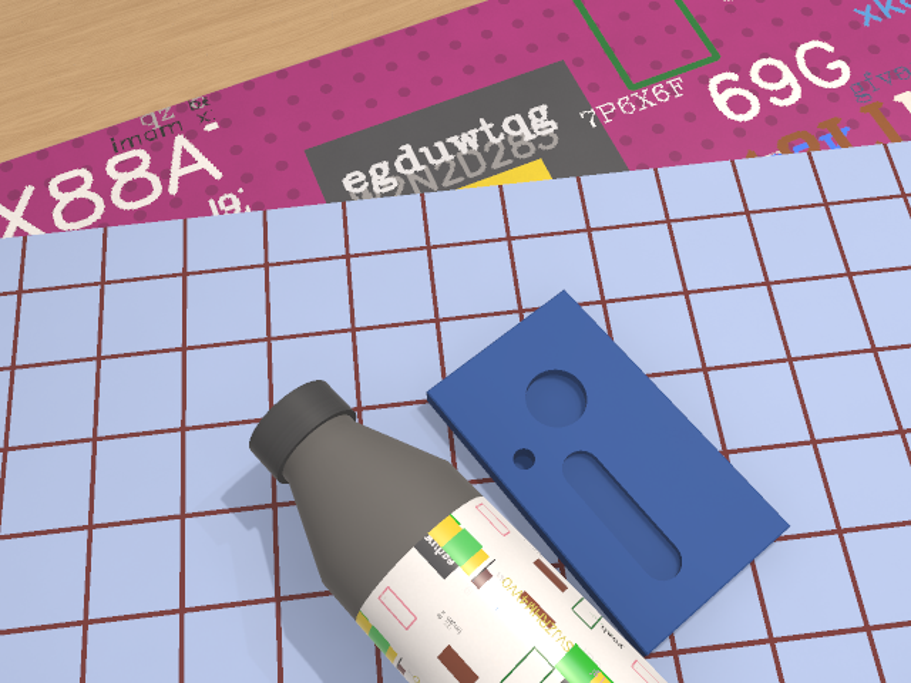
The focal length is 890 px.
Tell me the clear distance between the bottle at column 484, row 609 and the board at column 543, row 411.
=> 0.8 cm
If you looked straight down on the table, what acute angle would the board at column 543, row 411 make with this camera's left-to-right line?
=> 51 deg
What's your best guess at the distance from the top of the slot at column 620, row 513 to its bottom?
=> 0.3 cm
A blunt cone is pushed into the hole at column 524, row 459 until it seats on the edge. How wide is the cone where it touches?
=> 0.7 cm
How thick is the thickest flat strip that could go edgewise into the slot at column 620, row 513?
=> 1.2 cm
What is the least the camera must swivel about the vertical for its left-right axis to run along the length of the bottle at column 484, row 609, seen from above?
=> 46 deg
